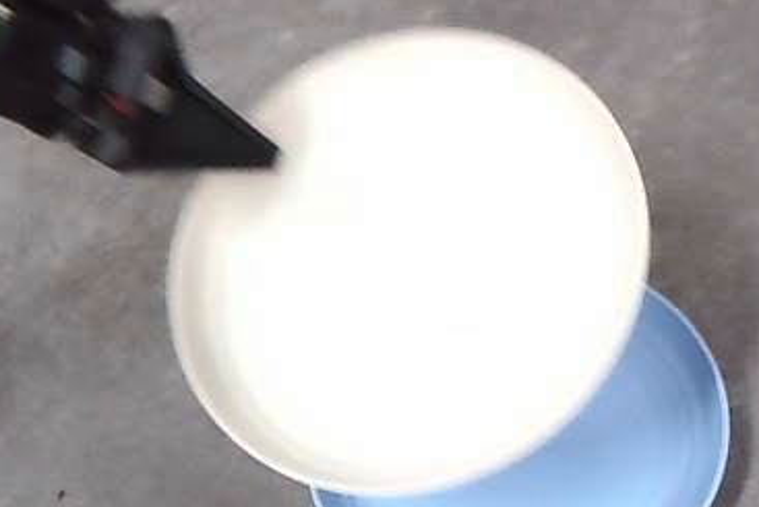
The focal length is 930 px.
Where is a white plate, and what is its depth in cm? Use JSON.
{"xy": [402, 303], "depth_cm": 38.2}
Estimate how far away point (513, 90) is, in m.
0.375
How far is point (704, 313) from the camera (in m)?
0.484
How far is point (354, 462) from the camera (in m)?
0.362
